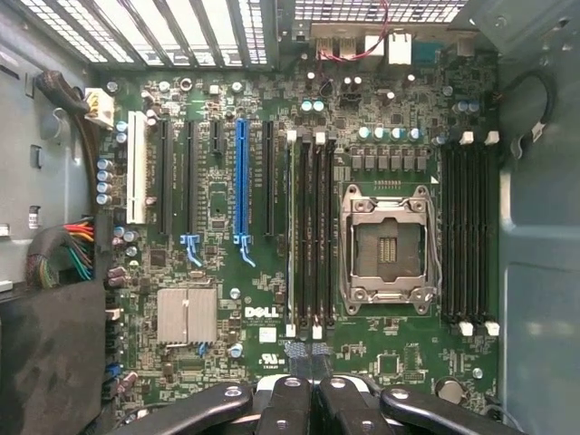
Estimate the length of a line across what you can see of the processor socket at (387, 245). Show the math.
Actual size ~ 8.4 cm
Endpoints: (387, 198), (387, 303)
Size in the image = 303 - 198 = 105 px
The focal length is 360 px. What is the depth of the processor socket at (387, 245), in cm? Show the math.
Depth = focal length * actual size / size in the image = 360 * 8.4 / 105 = 28.8 cm
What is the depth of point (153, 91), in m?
0.289
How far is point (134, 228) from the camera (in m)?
0.286
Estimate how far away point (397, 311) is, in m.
0.289
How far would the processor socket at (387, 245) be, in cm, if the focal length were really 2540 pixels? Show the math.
Depth = focal length * actual size / size in the image = 2540 * 8.4 / 105 = 203.2 cm
